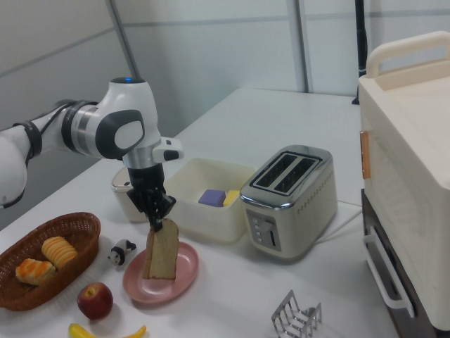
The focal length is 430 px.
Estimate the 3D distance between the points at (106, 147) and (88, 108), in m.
0.088
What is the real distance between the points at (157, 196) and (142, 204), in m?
0.057
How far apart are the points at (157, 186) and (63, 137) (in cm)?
22.2
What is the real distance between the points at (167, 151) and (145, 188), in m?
0.096
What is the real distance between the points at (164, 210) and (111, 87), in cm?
29.2
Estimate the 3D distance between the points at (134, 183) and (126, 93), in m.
0.207
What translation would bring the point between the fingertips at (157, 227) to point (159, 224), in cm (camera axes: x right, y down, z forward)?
1.0, -0.9, -2.1
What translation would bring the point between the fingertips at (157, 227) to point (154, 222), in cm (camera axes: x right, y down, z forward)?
-0.3, -1.5, -2.2
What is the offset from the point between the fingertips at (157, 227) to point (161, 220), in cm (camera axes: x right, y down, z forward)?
1.3, -2.1, -2.0
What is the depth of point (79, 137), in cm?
78.4
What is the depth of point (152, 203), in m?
0.953
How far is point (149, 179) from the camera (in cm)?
91.1
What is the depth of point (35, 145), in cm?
77.0
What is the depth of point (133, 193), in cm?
99.4
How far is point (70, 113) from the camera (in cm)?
80.5
